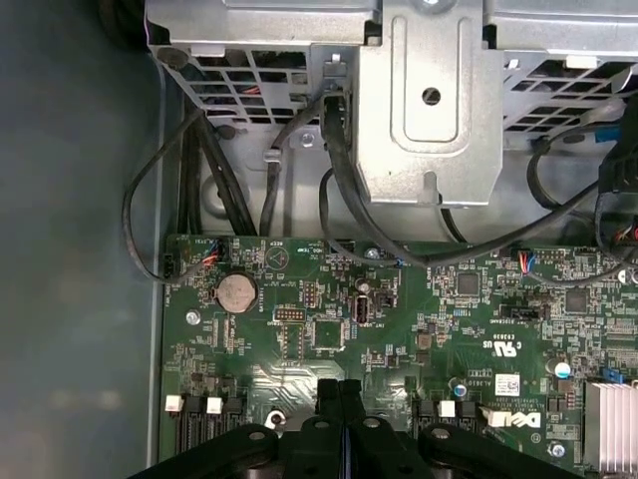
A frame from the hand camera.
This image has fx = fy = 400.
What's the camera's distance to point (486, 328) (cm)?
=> 20.9 cm
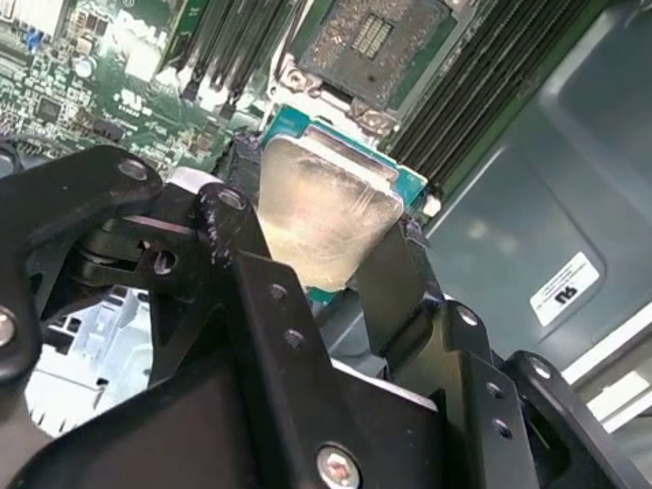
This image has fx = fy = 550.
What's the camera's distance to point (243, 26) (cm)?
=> 25.7 cm
